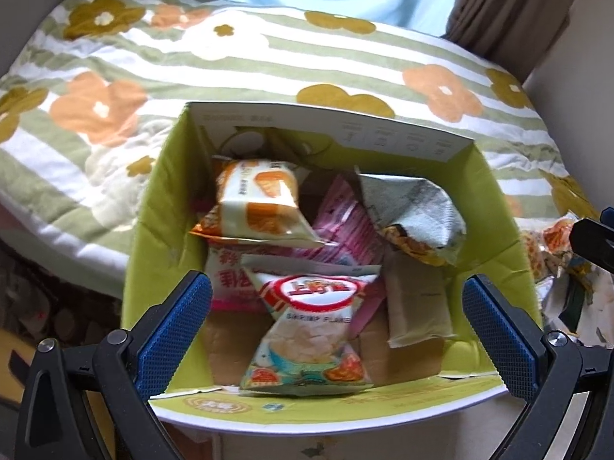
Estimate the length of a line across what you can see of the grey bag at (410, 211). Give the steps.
Real size ≈ 6.8 cm
Edges: (392, 244), (427, 180)
Size in pixels = √((427 - 392)² + (244 - 180)²) = 73 px
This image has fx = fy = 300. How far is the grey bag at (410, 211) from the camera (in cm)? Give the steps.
Depth = focal length · real size / size in pixels = 300 · 6.8 / 73 = 27.9 cm
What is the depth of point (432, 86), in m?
0.872
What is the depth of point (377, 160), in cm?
31.6
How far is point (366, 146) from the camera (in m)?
0.302
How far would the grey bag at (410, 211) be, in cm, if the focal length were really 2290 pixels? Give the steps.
Depth = focal length · real size / size in pixels = 2290 · 6.8 / 73 = 213.3 cm
